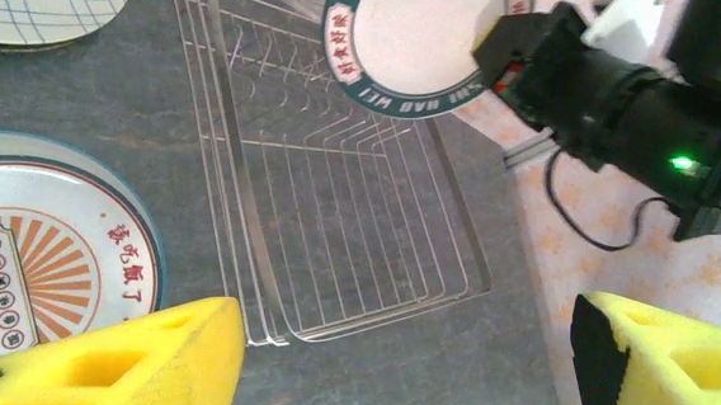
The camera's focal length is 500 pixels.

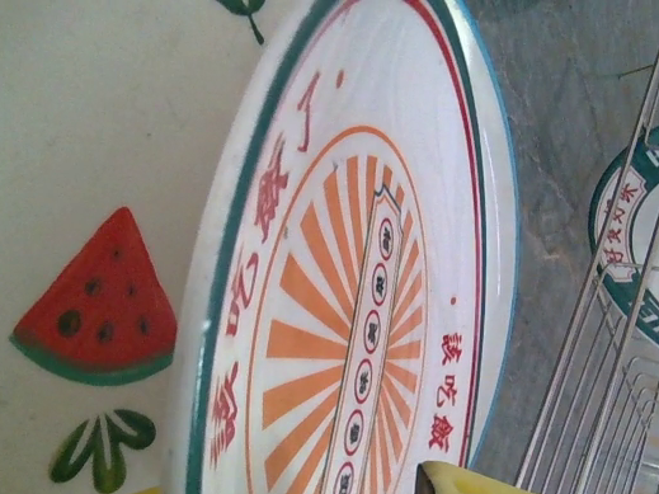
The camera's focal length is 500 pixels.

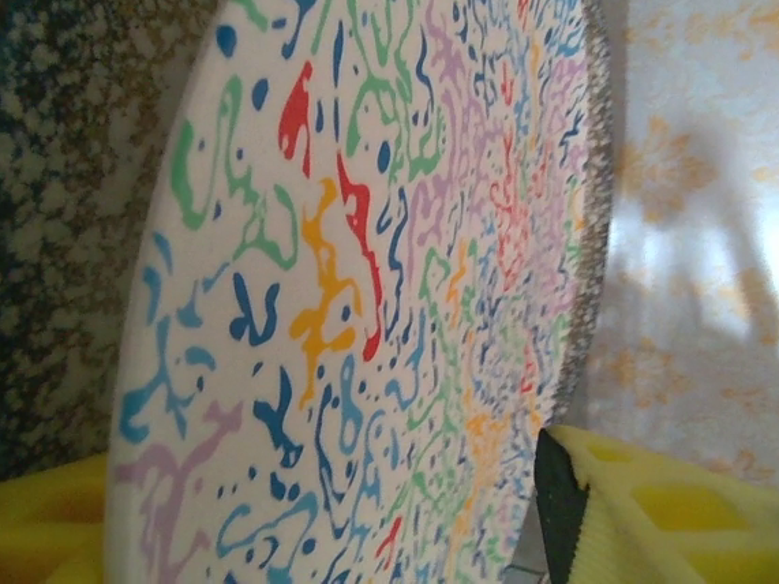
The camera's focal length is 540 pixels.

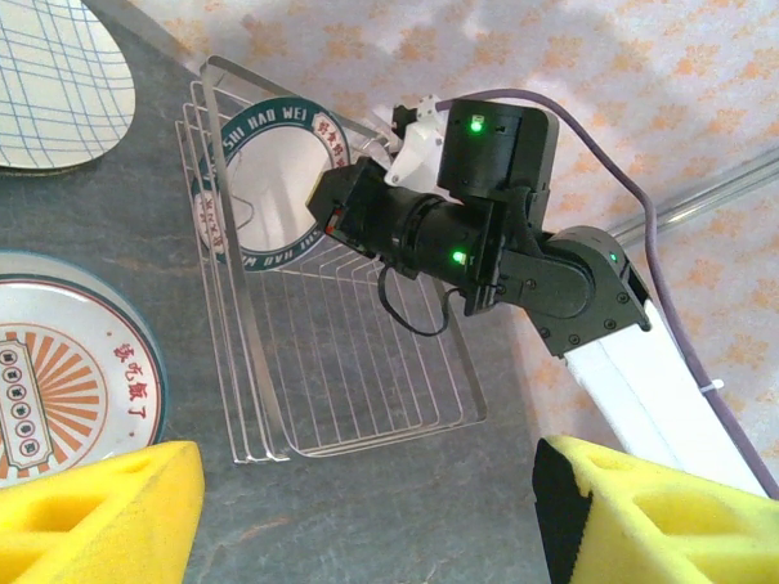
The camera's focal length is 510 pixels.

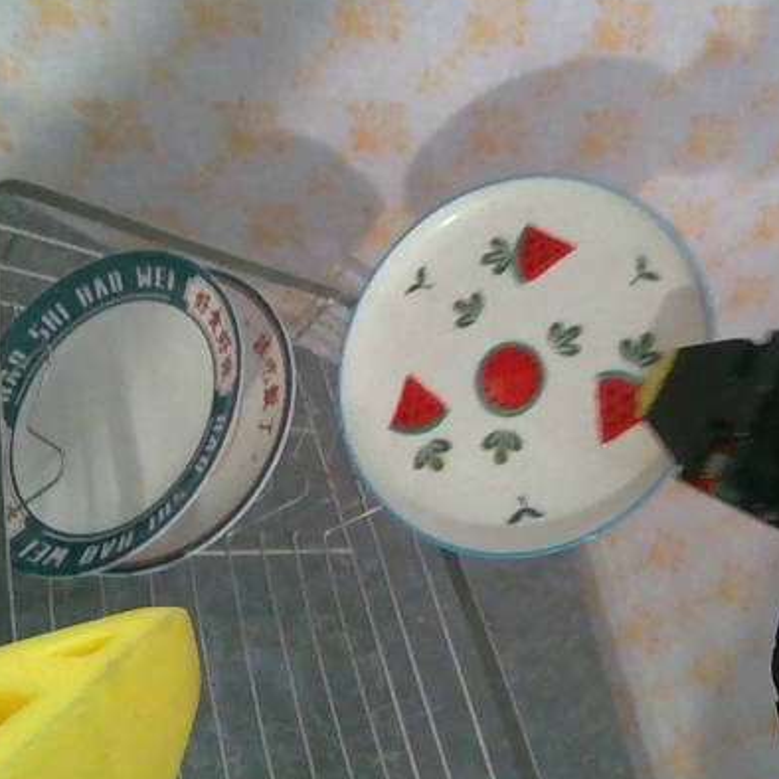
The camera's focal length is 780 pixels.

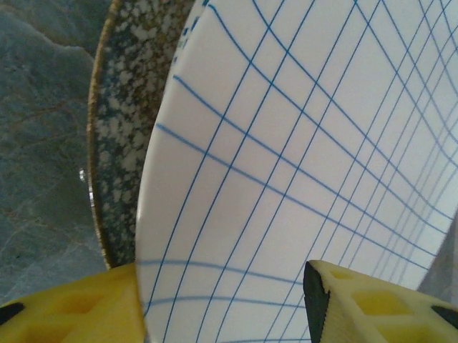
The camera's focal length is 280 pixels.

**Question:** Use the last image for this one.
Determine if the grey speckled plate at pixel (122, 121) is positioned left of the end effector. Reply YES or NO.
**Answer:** YES

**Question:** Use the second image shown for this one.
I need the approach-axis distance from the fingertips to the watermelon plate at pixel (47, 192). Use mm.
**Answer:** Moving straight along its axis, the tool tip reaches the level of the watermelon plate at pixel (47, 192) after 18 mm.

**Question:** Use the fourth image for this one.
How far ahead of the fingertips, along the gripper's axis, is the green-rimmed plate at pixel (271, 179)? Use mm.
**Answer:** The fingertips would come level with the green-rimmed plate at pixel (271, 179) after a forward move of 418 mm.

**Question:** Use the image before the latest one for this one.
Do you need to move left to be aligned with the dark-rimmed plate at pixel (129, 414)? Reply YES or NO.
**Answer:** YES

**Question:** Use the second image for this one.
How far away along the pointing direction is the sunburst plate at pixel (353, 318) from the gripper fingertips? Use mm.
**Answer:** Counting only the direction the gripper points, the sunburst plate at pixel (353, 318) is ahead of the jaw tips by 43 mm.

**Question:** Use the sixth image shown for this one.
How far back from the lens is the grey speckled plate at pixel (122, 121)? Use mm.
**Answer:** The image puts the grey speckled plate at pixel (122, 121) at a depth of 84 mm.

